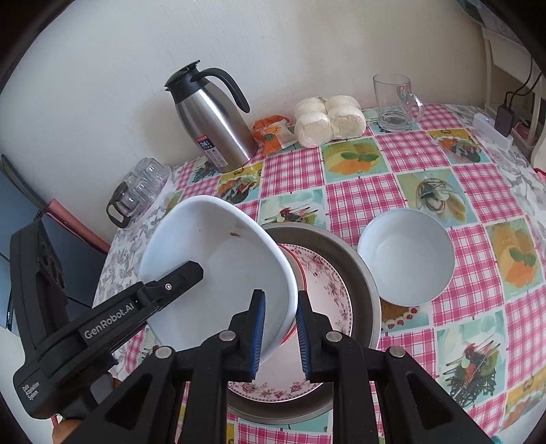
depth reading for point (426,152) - 29.5 centimeters
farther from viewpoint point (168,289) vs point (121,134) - point (121,134)
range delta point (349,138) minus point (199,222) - 22.9 centimeters
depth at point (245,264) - 14.8 centimeters
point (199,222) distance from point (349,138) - 37.2 centimeters
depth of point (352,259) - 20.8 centimeters
